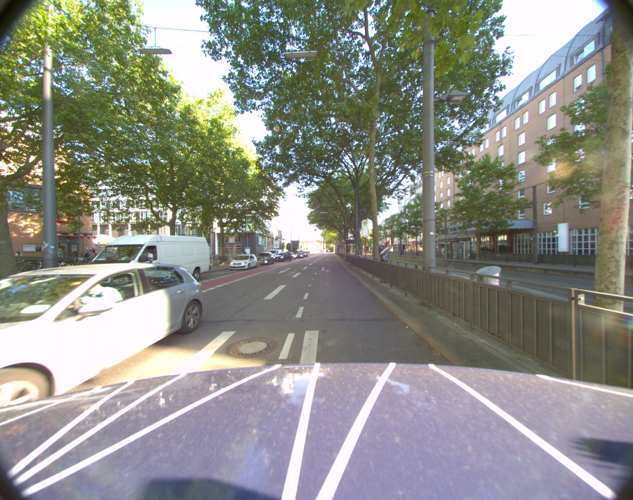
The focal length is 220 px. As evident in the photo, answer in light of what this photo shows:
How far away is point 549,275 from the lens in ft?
44.0

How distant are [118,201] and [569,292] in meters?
33.4

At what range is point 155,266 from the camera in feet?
31.2

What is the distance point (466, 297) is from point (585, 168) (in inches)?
586

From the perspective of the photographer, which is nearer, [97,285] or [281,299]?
[97,285]

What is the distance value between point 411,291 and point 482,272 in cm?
1334

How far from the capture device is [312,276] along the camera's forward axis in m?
14.6

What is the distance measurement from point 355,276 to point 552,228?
108ft

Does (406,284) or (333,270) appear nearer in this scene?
(406,284)

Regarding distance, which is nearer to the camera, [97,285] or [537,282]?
[97,285]

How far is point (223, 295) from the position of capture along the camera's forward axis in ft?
29.1

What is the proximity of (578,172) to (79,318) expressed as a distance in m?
19.6

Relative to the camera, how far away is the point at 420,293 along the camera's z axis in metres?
5.28

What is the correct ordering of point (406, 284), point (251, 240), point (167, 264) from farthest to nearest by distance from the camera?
point (251, 240)
point (167, 264)
point (406, 284)

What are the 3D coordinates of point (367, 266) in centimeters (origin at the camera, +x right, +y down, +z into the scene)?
(263, 73, 1170)

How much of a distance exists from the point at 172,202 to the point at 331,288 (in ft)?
65.4

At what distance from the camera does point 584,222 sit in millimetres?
25203

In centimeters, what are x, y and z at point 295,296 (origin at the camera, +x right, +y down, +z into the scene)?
(-80, 162, 816)

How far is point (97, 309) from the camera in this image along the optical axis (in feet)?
9.75

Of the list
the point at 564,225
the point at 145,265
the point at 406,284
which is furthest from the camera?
the point at 564,225

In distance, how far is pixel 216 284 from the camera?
12097mm

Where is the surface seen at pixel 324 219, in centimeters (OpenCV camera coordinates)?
(131, -657, 4452)

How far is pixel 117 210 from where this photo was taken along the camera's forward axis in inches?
893
